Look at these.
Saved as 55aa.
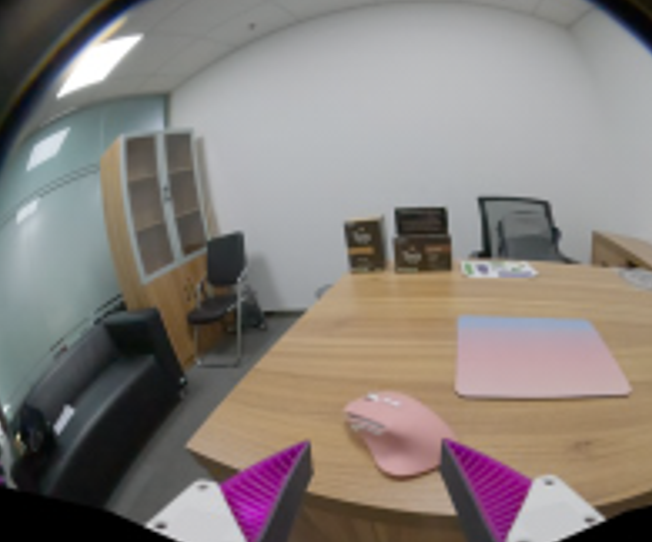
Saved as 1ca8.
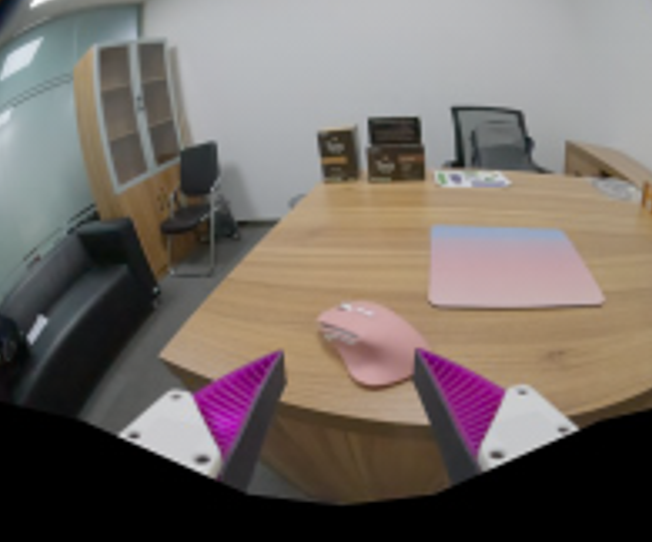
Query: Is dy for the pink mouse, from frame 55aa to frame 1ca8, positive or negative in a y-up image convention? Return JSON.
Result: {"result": "positive"}
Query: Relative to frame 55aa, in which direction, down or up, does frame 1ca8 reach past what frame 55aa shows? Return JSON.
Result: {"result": "down"}
